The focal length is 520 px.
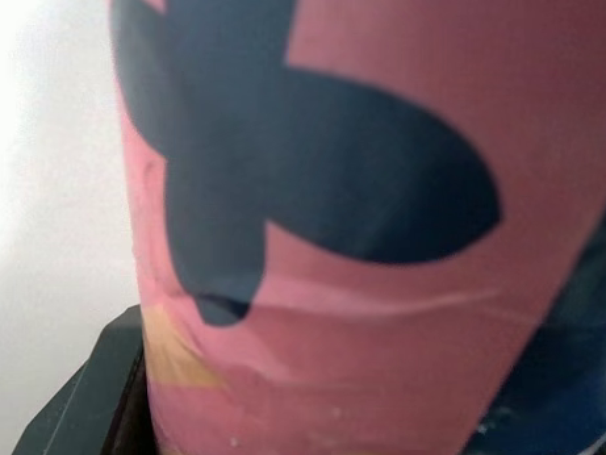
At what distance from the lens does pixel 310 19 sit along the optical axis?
4.4 cm

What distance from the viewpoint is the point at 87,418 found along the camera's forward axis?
60mm

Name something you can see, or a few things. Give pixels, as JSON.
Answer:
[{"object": "tube", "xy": [367, 274]}]

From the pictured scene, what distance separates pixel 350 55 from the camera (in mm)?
44

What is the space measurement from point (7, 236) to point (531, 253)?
0.411 ft

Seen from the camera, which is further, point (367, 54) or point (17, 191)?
point (17, 191)

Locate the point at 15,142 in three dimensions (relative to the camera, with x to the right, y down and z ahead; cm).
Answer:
(-8.1, -2.4, 14.5)

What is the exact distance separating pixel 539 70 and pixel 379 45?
0.013m

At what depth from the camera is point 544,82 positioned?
0.140 ft

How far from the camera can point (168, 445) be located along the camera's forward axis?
0.198 ft

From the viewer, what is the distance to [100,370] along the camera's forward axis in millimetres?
66

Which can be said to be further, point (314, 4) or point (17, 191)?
point (17, 191)

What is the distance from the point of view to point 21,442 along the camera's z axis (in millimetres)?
59

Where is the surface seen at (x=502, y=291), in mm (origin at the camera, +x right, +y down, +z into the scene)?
(19, 6, 50)

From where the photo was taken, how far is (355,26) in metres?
0.043

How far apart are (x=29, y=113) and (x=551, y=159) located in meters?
0.147
